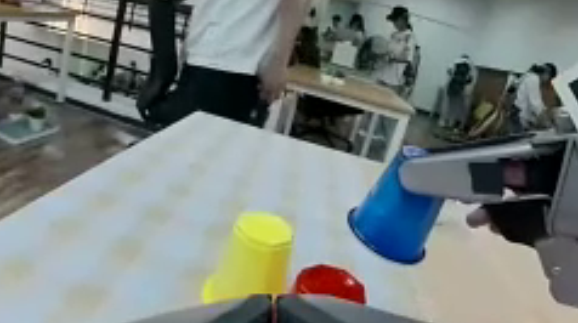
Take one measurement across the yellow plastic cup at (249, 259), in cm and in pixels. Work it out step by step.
Actual span ≈ 4.9 cm
Edges: (223, 256), (288, 264)
Apparent span = √((288 − 223)² + (264 − 256)²) = 65 px
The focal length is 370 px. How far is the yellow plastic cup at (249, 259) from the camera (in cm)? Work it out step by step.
Distance = focal length × actual span / apparent span = 370 × 4.9 / 65 = 27.9 cm
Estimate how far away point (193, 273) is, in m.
0.316
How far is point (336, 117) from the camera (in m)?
3.552
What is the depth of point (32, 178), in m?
1.683
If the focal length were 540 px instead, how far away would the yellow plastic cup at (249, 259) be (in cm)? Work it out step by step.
Distance = focal length × actual span / apparent span = 540 × 4.9 / 65 = 40.7 cm
